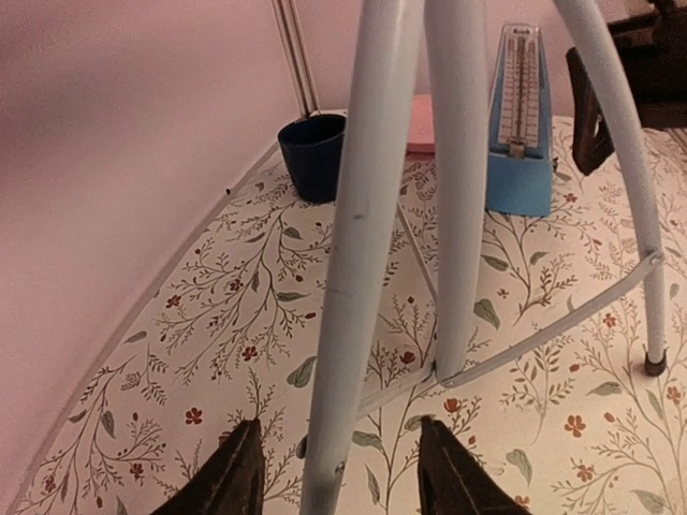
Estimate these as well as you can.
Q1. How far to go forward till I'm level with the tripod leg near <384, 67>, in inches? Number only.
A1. 0.4

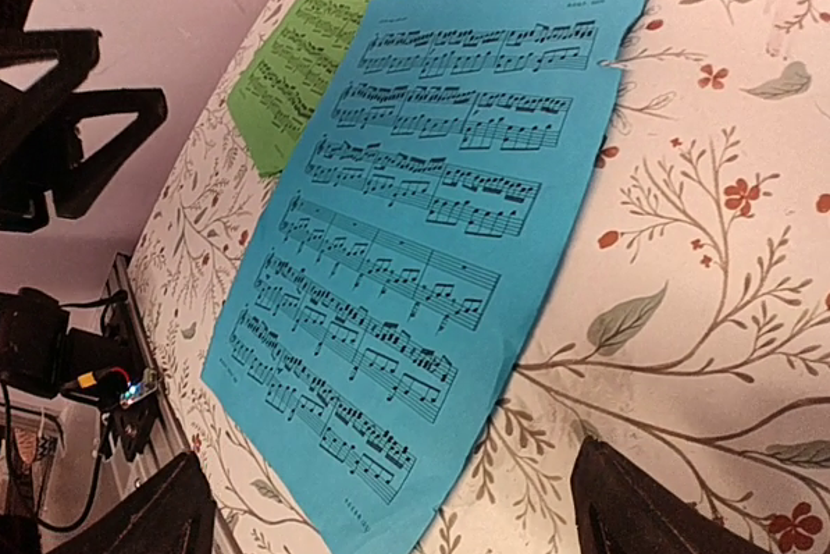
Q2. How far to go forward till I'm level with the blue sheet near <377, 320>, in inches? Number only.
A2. 4.6

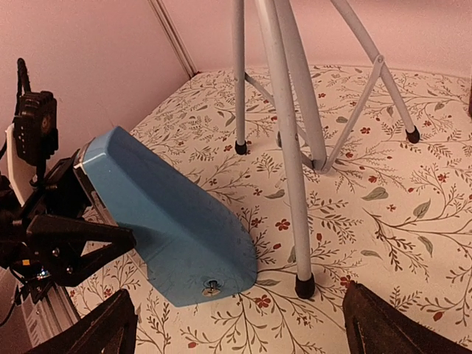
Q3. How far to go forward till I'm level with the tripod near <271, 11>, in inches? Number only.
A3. 4.3

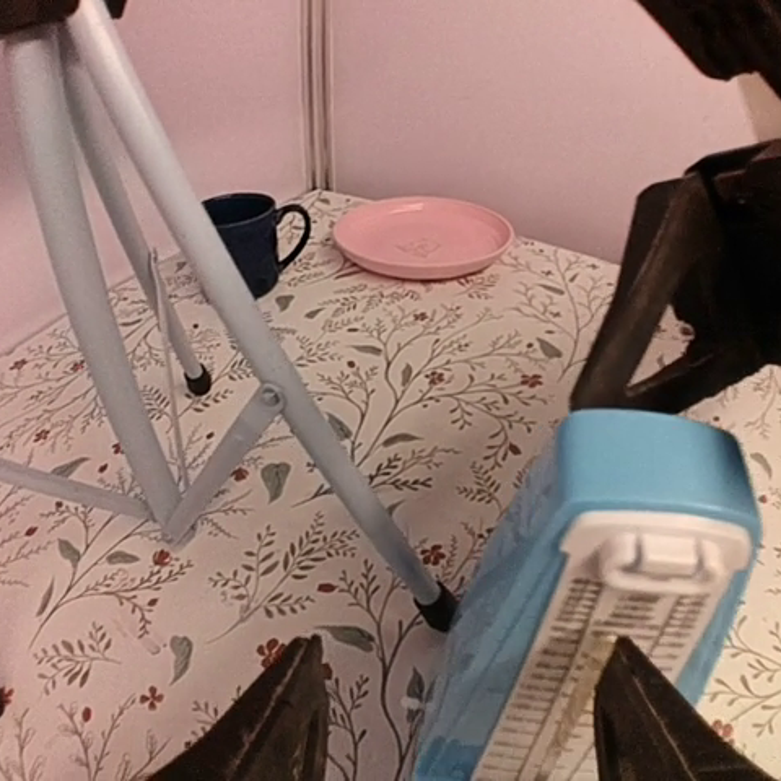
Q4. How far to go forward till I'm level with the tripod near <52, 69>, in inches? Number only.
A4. 3.8

